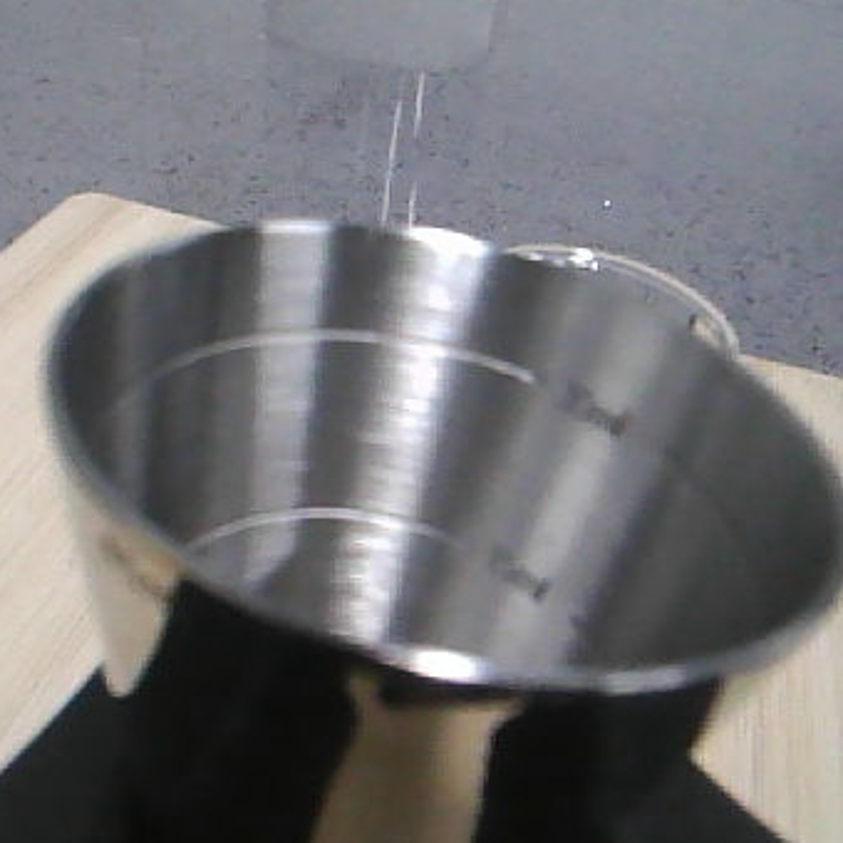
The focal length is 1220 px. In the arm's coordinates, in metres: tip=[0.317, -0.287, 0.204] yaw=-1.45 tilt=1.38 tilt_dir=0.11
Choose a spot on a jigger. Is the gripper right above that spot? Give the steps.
Jigger: at (450, 457)
Going straight down, the gripper lands at: (346, 677)
Error right in the picture ≈ 0.006 m
Error up in the picture ≈ -0.002 m
Picture right, in the arm's axes = (cos(yaw), sin(yaw)) = (cos(-1.45), sin(-1.45)) = (0.121, -0.993)
Picture up, in the arm's axes = (-sin(yaw), cos(yaw)) = (0.993, 0.121)
Move = error right × picture right + error up × picture up = 0.006 × (0.121, -0.993) + (-0.002) × (0.993, 0.121) = (-0.001, -0.006) m
Target = tip + move = (0.317, -0.287) + (-0.001, -0.006) = (0.316, -0.293) m
Length of the move = √((-0.001)² + (-0.006)²) = 0.006 m
Lined up (within 0.02 m)? 0.006 < 0.02, so yes
